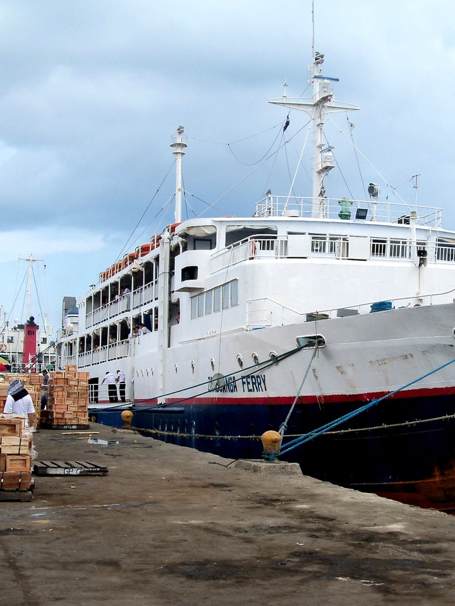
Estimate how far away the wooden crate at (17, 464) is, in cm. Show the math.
Edges: (4, 463), (31, 463)
Actual size ~ 32.3 cm
Apparent size = 31 - 4 = 27 px
Focal length ~ 810 px
Distance = focal length * actual size / apparent size = 810 * 32.3 / 27 = 969.0 cm
